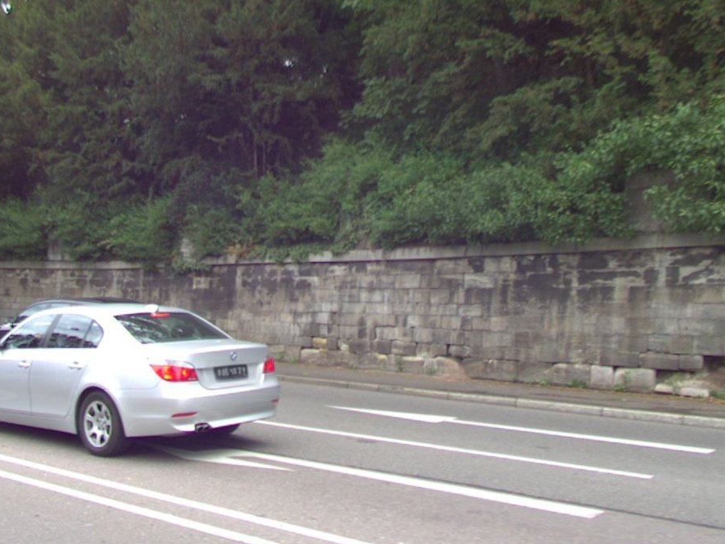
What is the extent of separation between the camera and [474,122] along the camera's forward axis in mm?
15559

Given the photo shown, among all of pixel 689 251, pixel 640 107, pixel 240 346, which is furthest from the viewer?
pixel 640 107

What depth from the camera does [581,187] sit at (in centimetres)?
1229

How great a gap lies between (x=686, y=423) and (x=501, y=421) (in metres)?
2.09

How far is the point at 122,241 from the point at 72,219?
2398 millimetres

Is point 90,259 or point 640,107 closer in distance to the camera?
point 640,107

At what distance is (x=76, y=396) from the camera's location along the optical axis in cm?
772

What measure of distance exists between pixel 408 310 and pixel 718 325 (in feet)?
16.4

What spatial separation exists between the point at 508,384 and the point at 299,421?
448 centimetres

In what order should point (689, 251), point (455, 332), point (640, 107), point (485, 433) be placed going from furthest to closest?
point (455, 332) → point (640, 107) → point (689, 251) → point (485, 433)

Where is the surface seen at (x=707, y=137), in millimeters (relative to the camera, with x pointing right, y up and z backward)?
(4378, 1673, -10993)

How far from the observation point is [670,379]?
11818 millimetres

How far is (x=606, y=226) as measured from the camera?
39.2 feet

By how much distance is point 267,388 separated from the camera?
793 cm

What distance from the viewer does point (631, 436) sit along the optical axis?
365 inches

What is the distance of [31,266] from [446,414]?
16.2m

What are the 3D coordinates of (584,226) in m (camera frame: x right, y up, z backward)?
(3.16, 0.63, -12.10)

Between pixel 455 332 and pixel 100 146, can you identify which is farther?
pixel 100 146

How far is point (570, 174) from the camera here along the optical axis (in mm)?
12527

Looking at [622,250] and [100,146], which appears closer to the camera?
[622,250]

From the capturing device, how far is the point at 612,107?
1265cm

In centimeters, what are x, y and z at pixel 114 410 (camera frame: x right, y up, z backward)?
(-234, -127, -734)

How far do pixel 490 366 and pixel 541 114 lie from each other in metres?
3.99
